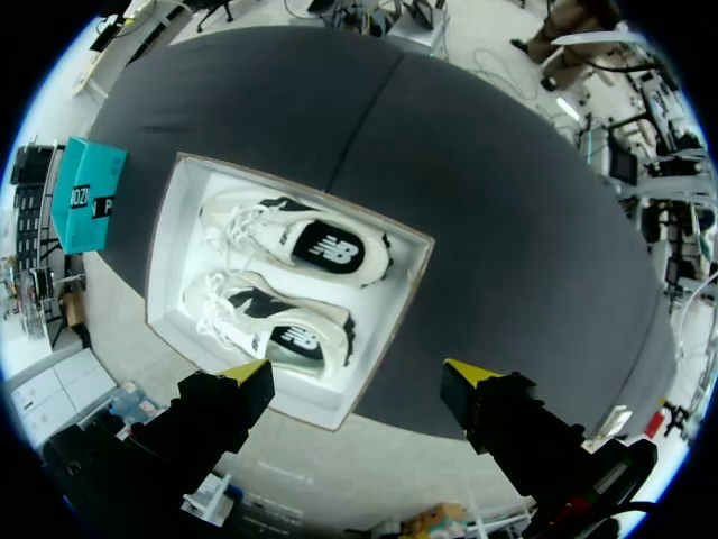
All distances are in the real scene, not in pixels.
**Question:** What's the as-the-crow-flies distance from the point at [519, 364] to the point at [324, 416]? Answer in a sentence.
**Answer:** The actual distance between the point at [519, 364] and the point at [324, 416] is close to 37.5 cm.

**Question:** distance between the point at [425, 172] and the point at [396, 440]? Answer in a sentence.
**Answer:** A straight line from the point at [425, 172] to the point at [396, 440] would be 52.5 cm long.

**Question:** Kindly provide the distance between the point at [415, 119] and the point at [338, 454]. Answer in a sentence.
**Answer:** The 3D distance between the point at [415, 119] and the point at [338, 454] comes to 70.5 cm.

